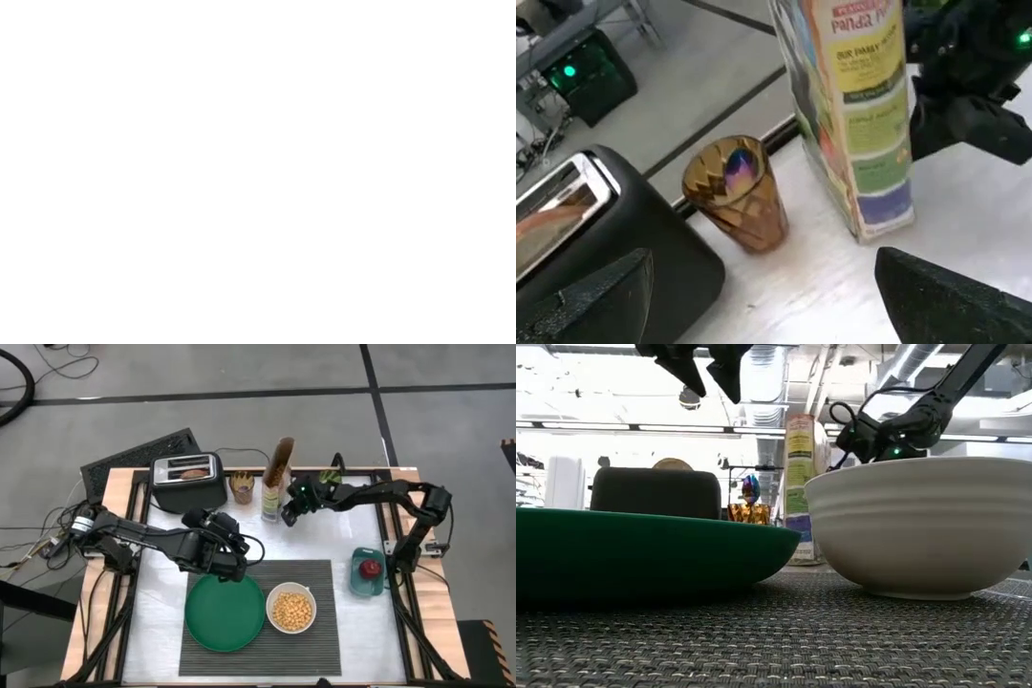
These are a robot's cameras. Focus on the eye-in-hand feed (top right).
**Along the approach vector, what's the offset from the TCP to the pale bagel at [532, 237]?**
To be level with the pale bagel at [532, 237], the gripper must still advance 14.0 centimetres.

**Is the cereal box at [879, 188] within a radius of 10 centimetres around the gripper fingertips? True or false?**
false

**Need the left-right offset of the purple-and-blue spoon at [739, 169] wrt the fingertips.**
I need to move sideways to line up with the purple-and-blue spoon at [739, 169], and the move is 0.4 centimetres left.

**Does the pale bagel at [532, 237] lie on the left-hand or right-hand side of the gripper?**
In the photo, the pale bagel at [532, 237] is found to the left of the gripper.

